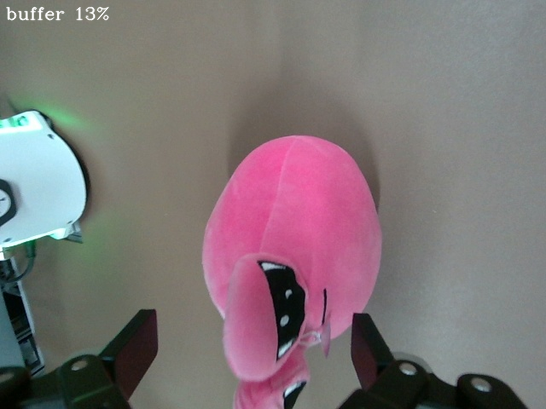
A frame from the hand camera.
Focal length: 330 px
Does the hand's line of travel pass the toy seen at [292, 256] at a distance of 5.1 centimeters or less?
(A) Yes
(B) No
A
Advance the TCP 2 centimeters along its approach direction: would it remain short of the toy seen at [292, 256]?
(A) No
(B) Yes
B
